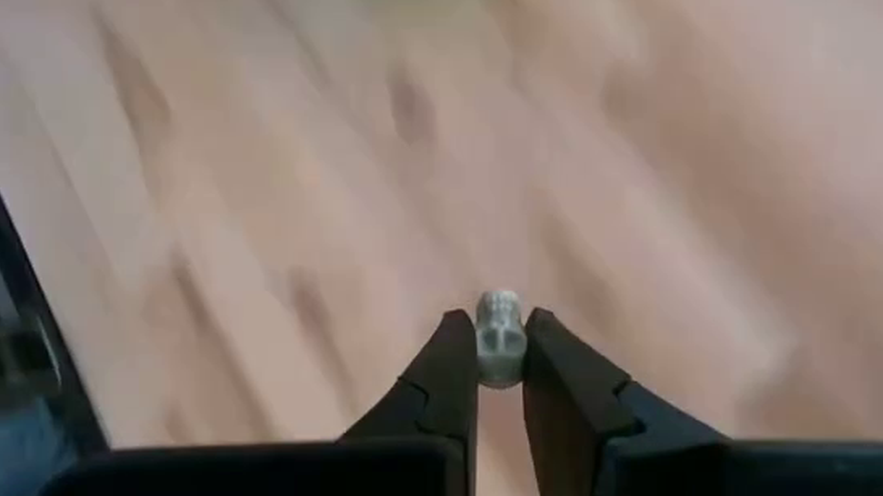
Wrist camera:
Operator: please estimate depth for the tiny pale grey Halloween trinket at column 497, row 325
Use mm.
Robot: 96 mm
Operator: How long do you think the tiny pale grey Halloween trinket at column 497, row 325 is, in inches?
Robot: 0.8 in
